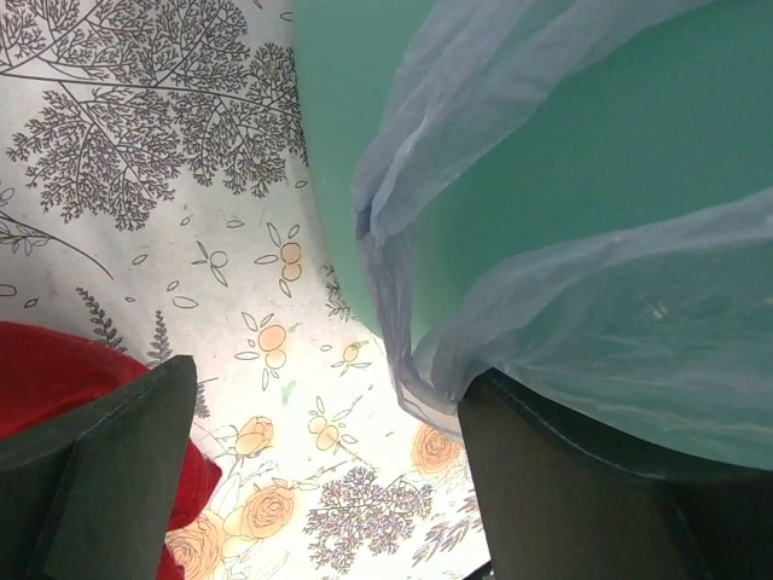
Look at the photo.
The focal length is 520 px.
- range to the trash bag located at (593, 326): 121 millimeters
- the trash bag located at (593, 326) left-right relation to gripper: right
